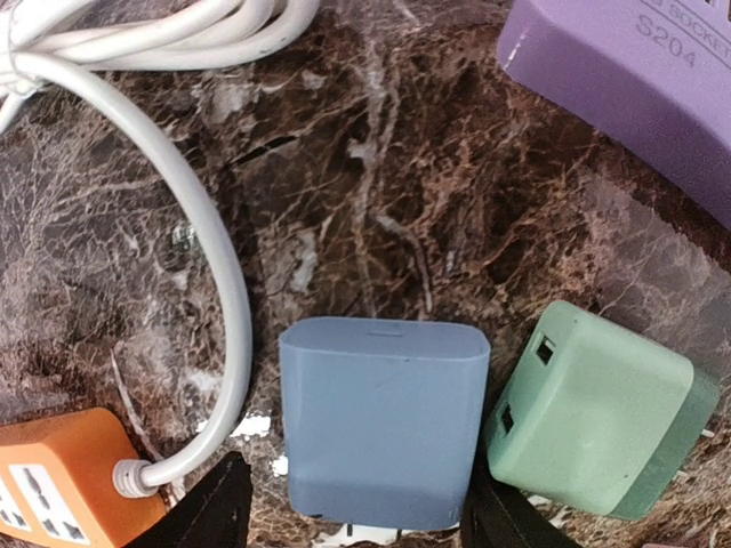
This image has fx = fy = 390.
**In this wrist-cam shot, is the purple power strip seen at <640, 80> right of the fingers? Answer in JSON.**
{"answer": true}

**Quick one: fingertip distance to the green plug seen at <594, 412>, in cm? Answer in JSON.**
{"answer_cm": 6.1}

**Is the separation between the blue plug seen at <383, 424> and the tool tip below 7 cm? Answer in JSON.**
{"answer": true}

